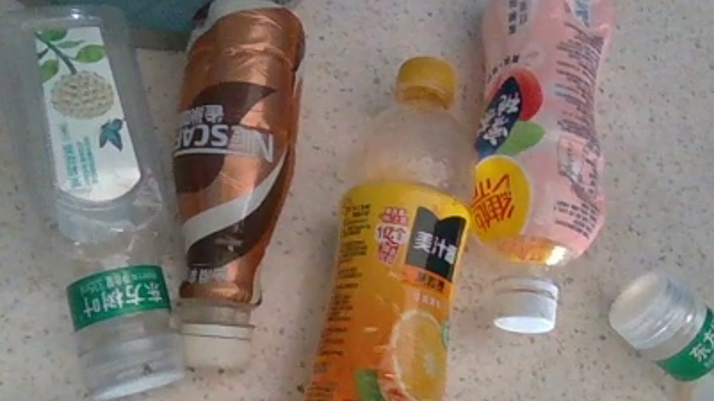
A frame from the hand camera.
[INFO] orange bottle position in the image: (387, 334)
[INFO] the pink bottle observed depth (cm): 34
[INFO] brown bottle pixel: (230, 173)
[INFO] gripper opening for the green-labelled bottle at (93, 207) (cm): 5
